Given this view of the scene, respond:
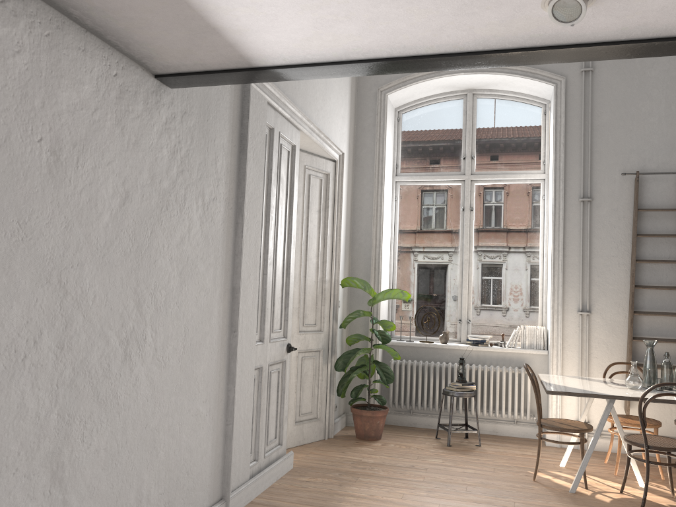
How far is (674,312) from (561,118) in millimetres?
2246

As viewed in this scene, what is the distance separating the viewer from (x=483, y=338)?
6468mm

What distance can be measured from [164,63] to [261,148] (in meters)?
1.46

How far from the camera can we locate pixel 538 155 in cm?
667

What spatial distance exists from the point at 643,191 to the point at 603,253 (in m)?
0.72

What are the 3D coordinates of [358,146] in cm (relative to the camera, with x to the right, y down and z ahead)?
(24, -129, 672)

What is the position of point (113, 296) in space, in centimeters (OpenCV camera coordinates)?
(-99, 17, 259)

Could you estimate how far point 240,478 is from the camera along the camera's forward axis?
391cm

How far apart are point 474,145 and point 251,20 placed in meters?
5.02

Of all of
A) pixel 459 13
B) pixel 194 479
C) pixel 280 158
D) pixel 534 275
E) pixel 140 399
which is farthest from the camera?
pixel 534 275

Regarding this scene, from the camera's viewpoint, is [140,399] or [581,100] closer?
[140,399]

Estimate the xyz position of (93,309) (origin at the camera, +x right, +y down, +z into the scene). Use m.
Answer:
(-1.03, 0.21, 2.46)

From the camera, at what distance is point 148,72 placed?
2.81m

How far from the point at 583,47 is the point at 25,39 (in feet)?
6.90

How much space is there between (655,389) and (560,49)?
3398 millimetres

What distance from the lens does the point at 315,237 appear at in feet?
19.0

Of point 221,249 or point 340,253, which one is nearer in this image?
point 221,249

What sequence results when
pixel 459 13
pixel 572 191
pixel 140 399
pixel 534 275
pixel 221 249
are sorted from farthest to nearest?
pixel 534 275 → pixel 572 191 → pixel 221 249 → pixel 140 399 → pixel 459 13

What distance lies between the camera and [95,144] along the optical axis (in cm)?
245

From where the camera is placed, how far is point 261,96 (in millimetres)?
4124

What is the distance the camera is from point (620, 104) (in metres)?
6.00

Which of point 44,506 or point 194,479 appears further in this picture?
point 194,479

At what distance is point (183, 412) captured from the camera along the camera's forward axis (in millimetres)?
3181
